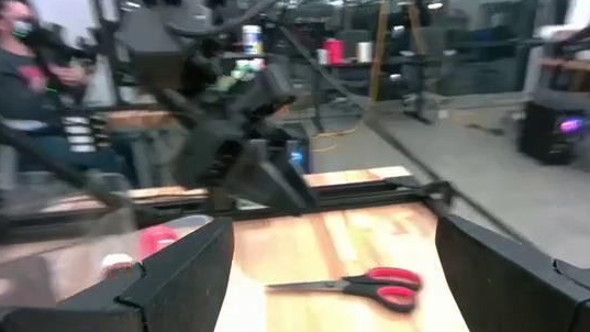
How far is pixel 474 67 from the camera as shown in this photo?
4.529 meters

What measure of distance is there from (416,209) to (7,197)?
0.689m

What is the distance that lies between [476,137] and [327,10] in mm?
2211

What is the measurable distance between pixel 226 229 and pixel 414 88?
4777 millimetres

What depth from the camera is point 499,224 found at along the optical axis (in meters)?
2.202

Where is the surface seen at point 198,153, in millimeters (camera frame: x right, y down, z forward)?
(-75, -10, 282)

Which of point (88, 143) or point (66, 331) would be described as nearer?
point (66, 331)

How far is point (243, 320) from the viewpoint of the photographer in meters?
0.407

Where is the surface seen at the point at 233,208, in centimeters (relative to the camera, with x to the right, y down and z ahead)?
(-10.7, 7.4, 62.6)

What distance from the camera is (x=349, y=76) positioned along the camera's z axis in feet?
13.959

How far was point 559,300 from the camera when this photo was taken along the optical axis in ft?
0.191

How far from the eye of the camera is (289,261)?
509 millimetres

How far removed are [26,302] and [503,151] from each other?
3.933m

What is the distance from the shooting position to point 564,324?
5.7cm

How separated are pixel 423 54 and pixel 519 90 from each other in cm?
150.3

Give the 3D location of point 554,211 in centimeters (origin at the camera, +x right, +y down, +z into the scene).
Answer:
(177.5, 31.1, 232.3)

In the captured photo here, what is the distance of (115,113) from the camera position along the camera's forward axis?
5.218 feet

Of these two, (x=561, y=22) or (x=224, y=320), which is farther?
(x=561, y=22)

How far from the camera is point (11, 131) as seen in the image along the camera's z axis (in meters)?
0.538

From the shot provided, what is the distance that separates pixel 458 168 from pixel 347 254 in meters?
2.944

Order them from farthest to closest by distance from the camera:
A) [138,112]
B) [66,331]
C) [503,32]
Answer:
[503,32], [138,112], [66,331]

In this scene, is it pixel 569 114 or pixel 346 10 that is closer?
pixel 569 114

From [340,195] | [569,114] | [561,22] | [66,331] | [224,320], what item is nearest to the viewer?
[66,331]
